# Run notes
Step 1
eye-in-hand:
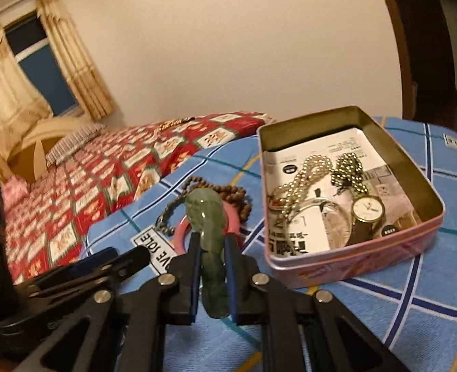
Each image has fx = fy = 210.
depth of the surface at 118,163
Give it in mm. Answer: 499mm
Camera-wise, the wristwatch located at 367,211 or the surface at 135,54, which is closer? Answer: the wristwatch located at 367,211
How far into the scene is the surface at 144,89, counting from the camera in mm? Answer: 1999mm
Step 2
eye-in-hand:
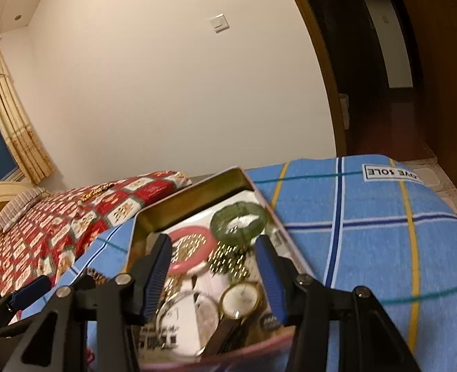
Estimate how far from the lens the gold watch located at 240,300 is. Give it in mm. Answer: 152mm
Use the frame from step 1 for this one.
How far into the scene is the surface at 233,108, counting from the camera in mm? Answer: 1590mm
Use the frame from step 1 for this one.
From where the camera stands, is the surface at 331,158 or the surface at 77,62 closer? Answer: the surface at 331,158
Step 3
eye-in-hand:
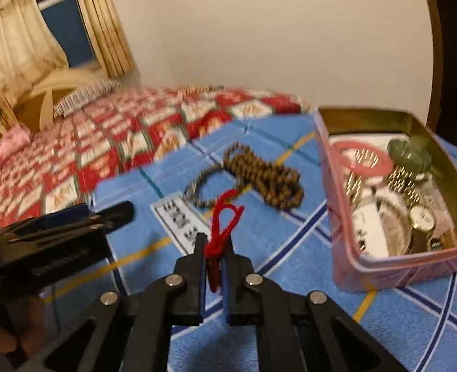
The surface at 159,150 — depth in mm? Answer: 318mm
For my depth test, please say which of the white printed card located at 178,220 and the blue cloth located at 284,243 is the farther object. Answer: the white printed card
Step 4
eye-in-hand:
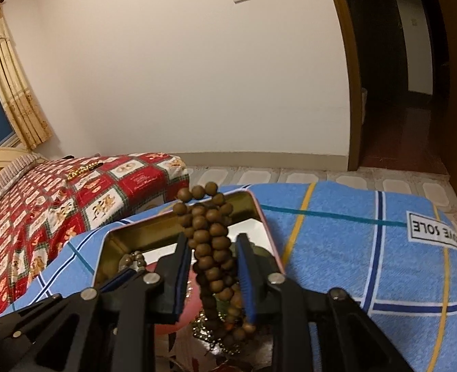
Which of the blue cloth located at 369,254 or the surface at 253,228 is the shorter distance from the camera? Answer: the blue cloth located at 369,254
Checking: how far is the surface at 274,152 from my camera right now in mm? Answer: 1259mm
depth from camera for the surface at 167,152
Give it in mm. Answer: 1614mm
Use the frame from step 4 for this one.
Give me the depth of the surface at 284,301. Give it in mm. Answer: 64mm
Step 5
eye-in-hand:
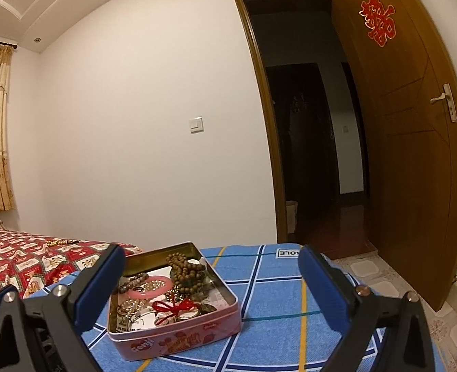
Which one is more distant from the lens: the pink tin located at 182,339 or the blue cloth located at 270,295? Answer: the blue cloth
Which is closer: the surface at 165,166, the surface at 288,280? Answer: the surface at 288,280
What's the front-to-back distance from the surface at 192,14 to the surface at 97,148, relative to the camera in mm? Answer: 259mm
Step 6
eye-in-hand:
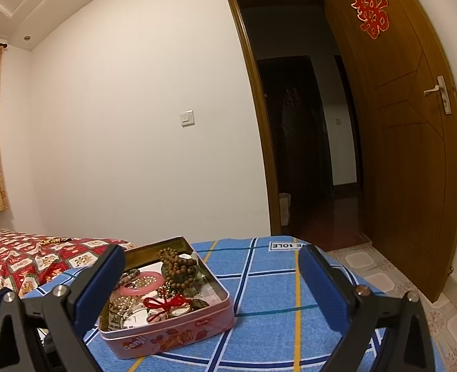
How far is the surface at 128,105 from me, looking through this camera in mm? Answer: 1304mm
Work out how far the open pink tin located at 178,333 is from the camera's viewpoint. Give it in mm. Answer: 168mm
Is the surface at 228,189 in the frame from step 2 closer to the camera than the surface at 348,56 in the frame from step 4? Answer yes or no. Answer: yes
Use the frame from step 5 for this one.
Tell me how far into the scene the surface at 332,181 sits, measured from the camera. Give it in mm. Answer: 2708mm
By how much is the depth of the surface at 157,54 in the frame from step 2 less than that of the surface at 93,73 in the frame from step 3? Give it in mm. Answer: 368mm
